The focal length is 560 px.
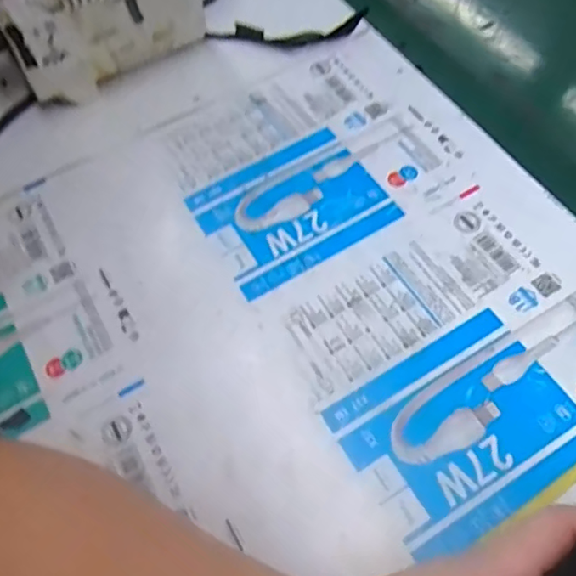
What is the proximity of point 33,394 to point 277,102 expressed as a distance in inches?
10.78

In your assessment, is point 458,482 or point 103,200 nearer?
point 458,482

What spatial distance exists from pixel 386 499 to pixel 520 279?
158mm

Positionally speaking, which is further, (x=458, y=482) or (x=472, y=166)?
(x=472, y=166)

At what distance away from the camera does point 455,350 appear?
329 mm

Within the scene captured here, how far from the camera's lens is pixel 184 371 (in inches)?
13.17

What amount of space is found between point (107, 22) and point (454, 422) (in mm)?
360

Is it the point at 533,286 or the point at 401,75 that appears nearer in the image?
the point at 533,286

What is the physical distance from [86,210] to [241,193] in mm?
115

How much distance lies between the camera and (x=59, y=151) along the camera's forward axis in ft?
1.453

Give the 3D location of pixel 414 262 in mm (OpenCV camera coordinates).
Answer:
(81, -16, 359)

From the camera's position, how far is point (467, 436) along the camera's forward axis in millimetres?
304

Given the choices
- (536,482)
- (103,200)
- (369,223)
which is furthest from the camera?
(103,200)

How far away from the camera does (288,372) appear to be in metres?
0.329

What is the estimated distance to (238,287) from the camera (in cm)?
36.2

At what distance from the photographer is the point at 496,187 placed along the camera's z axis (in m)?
0.383

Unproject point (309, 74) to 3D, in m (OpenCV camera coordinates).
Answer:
(0.017, -0.172, 0.449)

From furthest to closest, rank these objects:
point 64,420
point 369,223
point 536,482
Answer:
1. point 369,223
2. point 64,420
3. point 536,482

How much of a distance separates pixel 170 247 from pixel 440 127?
8.45 inches

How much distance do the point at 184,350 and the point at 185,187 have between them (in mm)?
129

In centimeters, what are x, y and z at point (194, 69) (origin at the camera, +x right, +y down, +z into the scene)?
(-7.7, -17.9, 45.6)

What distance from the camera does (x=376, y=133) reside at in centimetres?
41.3

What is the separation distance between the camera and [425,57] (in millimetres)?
448
